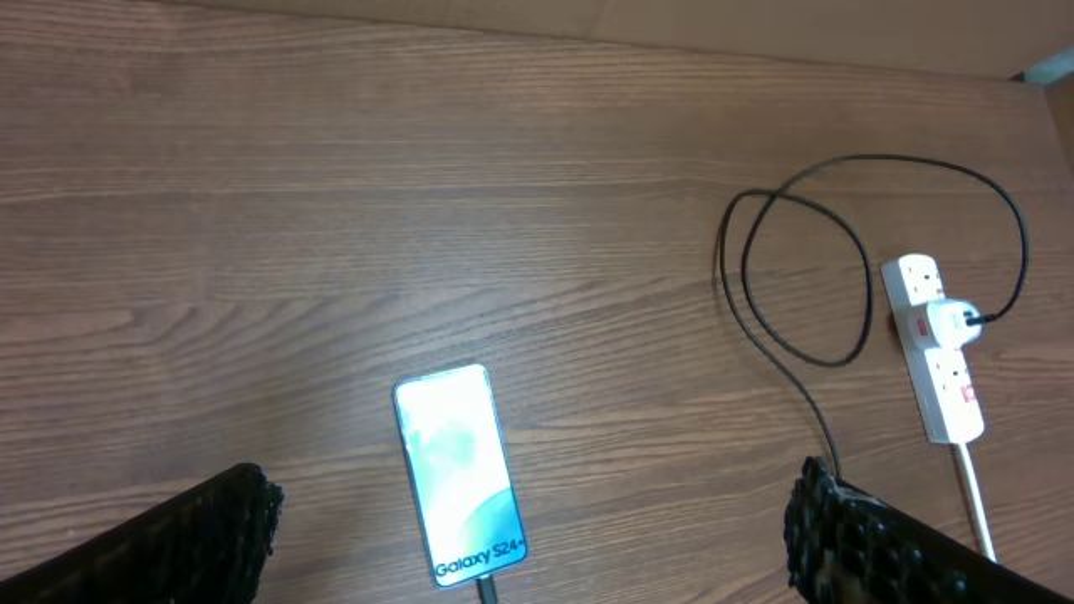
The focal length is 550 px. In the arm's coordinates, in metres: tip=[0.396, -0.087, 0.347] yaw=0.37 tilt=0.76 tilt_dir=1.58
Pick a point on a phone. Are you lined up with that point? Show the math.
Phone: pixel (445, 405)
Spot straight below the gripper: (389, 451)
Offset right in the image ≈ 0.040 m
Offset up in the image ≈ 0.037 m
Image right, in the arm's axes = (cos(yaw), sin(yaw)) = (cos(0.37), sin(0.37)) = (0.932, 0.362)
Image up, in the arm's axes = (-sin(yaw), cos(yaw)) = (-0.362, 0.932)
Move = offset right * image right + offset up * image up = 0.040 * (0.932, 0.362) + 0.037 * (-0.362, 0.932) = (0.024, 0.049) m
New position = tip + move = (0.396, -0.087) + (0.024, 0.049) = (0.420, -0.038) m
Length of the move = sqrt(0.024^2 + 0.049^2) = 0.055 m
Lined up (within 0.02 m)? 0.055 >= 0.02, so no
